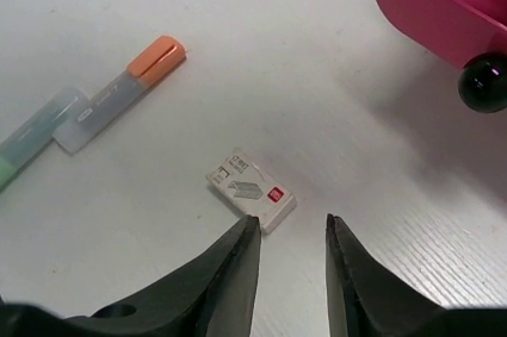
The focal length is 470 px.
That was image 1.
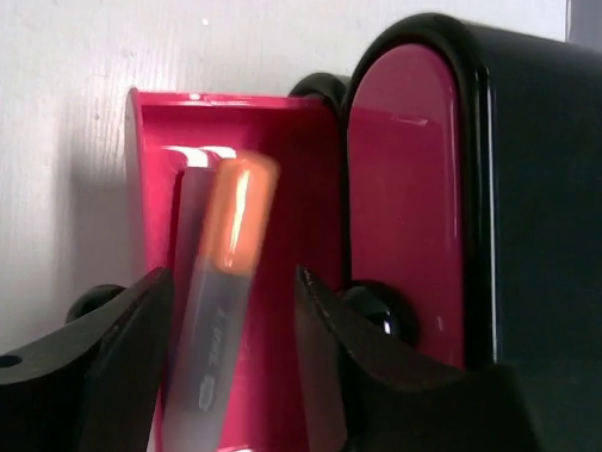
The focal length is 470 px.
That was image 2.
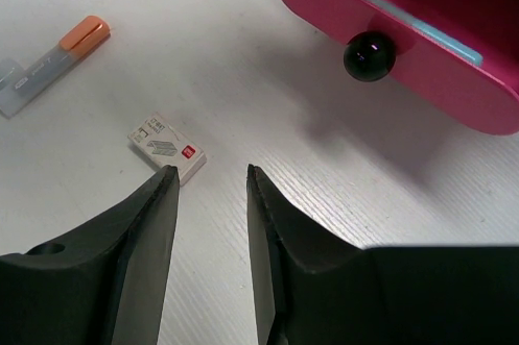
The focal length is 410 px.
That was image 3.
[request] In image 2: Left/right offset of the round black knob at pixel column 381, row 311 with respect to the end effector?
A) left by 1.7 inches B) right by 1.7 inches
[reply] B) right by 1.7 inches
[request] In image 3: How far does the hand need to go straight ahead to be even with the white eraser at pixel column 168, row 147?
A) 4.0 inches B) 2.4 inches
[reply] A) 4.0 inches
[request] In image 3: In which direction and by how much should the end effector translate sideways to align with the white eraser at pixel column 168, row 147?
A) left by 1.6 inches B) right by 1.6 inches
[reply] A) left by 1.6 inches
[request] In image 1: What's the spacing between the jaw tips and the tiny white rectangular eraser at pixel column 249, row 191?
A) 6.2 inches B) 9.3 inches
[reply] A) 6.2 inches
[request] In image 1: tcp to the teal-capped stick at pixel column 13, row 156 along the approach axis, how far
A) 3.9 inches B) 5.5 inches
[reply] B) 5.5 inches
